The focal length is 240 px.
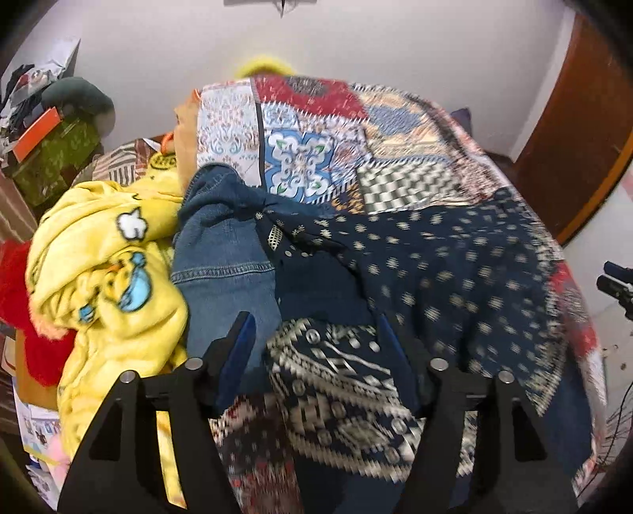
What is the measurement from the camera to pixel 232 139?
0.316m

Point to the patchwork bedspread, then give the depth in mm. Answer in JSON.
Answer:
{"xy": [317, 119], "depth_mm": 407}

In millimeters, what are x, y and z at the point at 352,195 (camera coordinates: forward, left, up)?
(360, -55, 90)

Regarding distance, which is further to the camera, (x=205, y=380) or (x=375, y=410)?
(x=375, y=410)

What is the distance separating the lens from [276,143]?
34.8 centimetres

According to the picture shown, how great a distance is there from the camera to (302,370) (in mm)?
205

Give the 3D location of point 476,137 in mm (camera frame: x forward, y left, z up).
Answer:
(1393, -1223, 895)

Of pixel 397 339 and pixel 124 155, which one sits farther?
pixel 124 155

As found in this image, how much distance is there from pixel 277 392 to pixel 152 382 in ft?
0.561

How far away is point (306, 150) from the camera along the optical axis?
0.375 metres

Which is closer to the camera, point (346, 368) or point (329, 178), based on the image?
point (346, 368)

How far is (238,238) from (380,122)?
38.3 cm

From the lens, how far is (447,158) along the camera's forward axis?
390 mm

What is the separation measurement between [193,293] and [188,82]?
116.5 cm

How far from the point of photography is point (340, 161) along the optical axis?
0.413m

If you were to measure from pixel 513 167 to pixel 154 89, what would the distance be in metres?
2.687

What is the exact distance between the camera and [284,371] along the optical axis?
0.682 feet

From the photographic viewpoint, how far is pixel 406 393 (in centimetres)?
6.8

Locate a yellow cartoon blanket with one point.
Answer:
[107,268]
